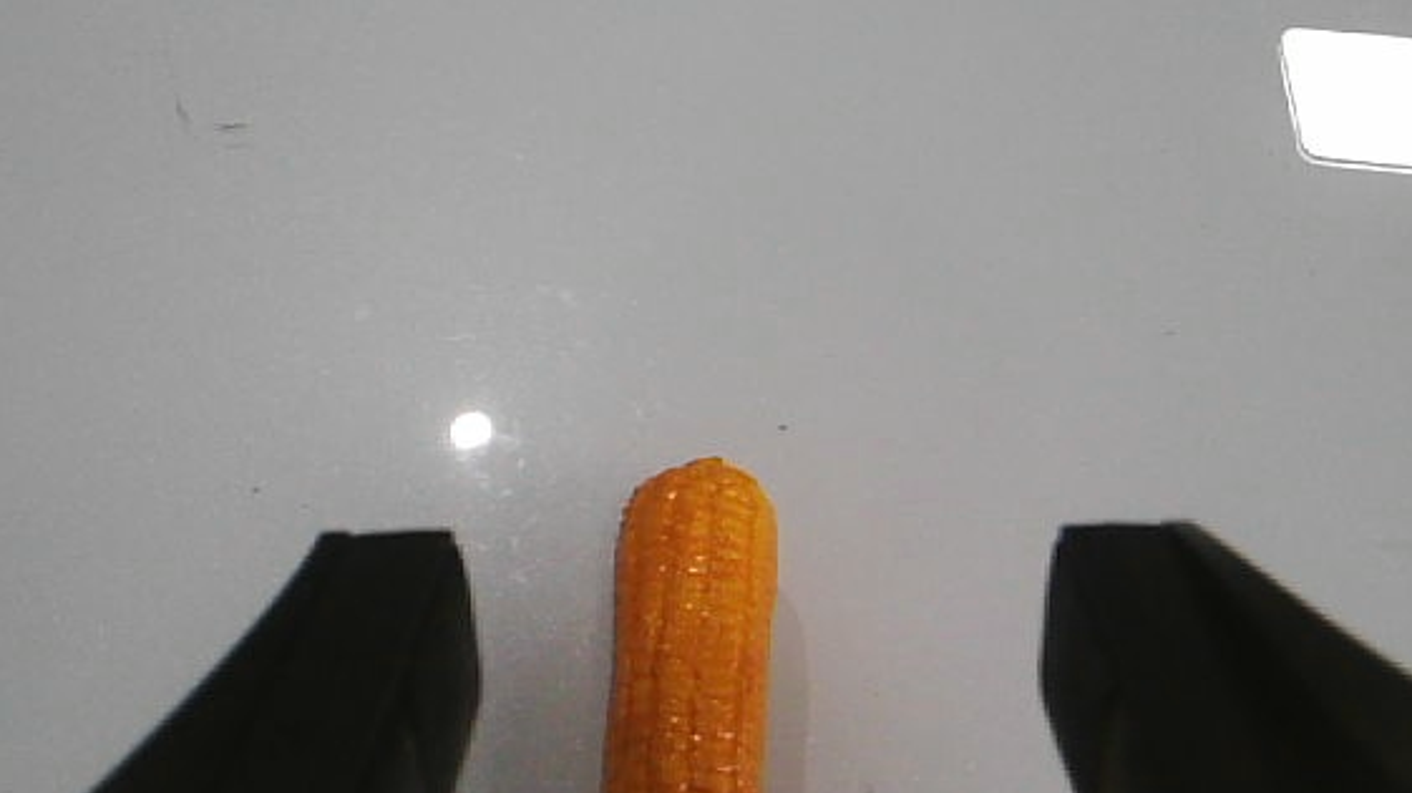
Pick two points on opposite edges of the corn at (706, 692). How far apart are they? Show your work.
Physical span ~ 3.8 cm
Edge pixels: (613, 686), (766, 696)
Span in pixels = sqrt((766 - 613)**2 + (696 - 686)**2) = 153 px
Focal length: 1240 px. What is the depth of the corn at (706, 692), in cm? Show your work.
Distance from the camera = focal length * physical span / span in pixels = 1240 * 3.8 / 153 = 30.8 cm
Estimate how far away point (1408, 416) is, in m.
0.403
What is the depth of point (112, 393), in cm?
39.9
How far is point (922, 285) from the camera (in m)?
0.431
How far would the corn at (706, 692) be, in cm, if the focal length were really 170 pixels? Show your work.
Distance from the camera = focal length * physical span / span in pixels = 170 * 3.8 / 153 = 4.2 cm
